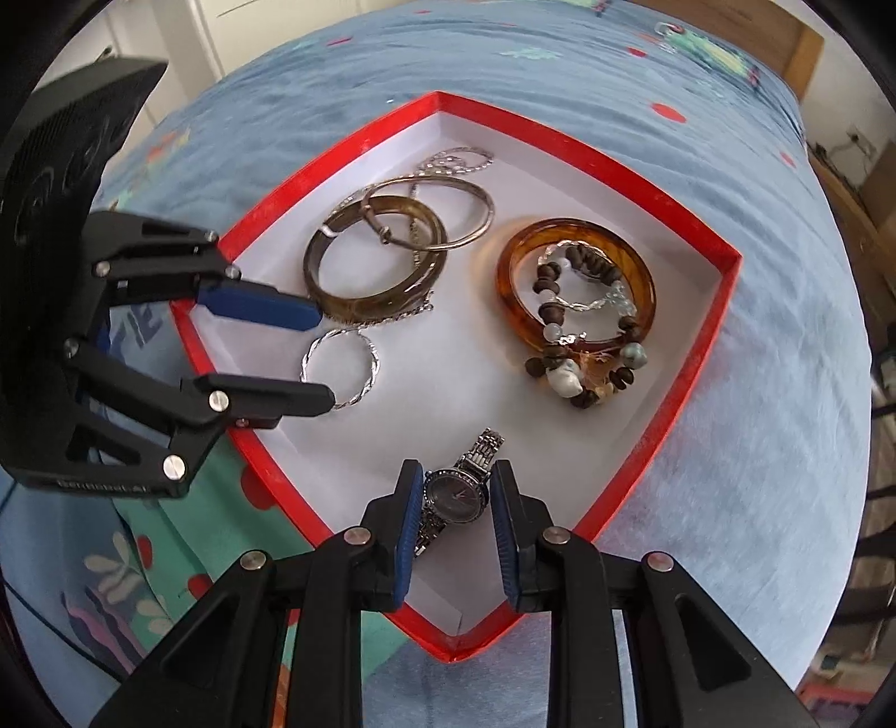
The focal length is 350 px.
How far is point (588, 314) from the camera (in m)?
0.142
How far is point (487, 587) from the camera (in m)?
0.107
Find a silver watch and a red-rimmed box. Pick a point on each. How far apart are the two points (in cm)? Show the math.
Silver watch: pixel (455, 493), depth ≈ 11.6 cm
Red-rimmed box: pixel (695, 359), depth ≈ 10.2 cm
Offset in the image plane ≈ 9.8 cm
Depth offset = 11.6 - 10.2 = 1.4 cm
Straight-line distance = sqrt(offset in the image plane^2 + depth offset^2) = sqrt(9.8^2 + 1.4^2) = 9.9 cm
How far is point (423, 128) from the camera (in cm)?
17.9
